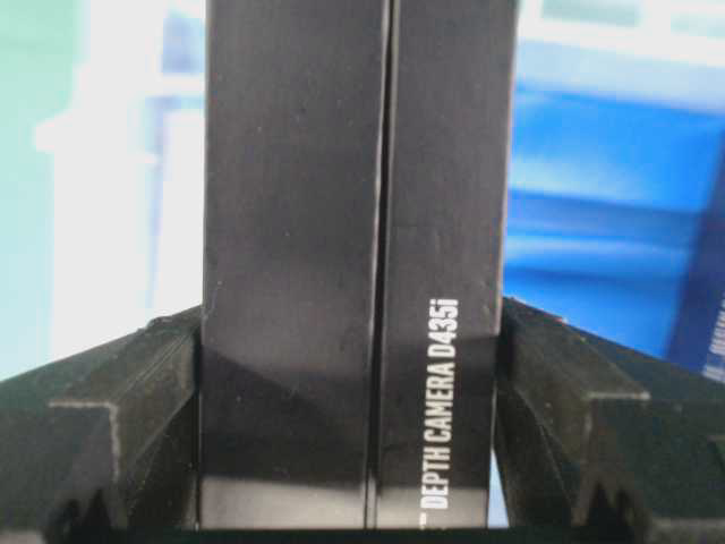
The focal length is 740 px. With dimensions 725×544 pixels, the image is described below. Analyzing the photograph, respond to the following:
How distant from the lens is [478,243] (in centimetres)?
11.7

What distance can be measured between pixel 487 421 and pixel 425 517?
0.019 m

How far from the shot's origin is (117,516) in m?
0.096

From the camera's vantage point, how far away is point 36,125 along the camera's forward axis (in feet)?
1.251

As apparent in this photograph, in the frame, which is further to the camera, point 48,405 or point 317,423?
point 317,423

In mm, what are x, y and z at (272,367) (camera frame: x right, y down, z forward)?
(-14, 14, 119)

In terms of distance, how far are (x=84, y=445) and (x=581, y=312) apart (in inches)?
11.31

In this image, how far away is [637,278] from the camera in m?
0.333

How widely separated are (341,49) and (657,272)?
0.861ft

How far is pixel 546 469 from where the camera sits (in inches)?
4.75

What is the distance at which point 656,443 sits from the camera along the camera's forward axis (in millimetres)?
81

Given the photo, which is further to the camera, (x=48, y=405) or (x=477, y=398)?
(x=477, y=398)

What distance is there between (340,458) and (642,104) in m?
0.254

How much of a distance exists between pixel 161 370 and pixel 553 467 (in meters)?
0.065

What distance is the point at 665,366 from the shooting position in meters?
0.103

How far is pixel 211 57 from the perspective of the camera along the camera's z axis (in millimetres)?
111

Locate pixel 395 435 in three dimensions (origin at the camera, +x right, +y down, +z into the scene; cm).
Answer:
(0.6, 2.5, 12.1)

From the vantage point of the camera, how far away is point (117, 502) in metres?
0.096

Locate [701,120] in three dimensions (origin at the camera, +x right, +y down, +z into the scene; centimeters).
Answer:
(14.8, -6.9, 31.8)

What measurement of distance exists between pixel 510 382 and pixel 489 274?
2.1 centimetres

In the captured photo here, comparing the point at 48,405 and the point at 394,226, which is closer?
the point at 48,405
